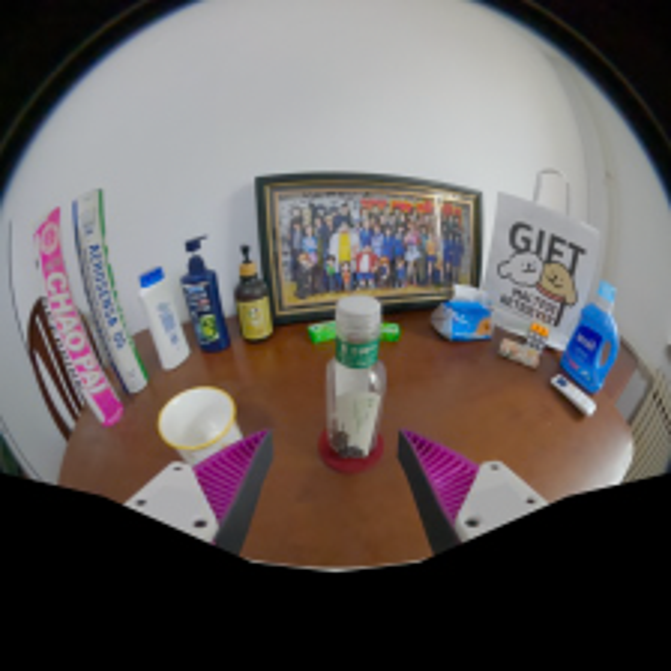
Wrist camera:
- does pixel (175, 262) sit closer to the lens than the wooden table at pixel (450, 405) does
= no
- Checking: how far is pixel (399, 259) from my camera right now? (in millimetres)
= 622
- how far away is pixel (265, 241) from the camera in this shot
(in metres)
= 0.528
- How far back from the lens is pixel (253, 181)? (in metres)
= 0.512
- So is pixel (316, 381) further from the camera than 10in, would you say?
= yes
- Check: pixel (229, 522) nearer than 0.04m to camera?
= no
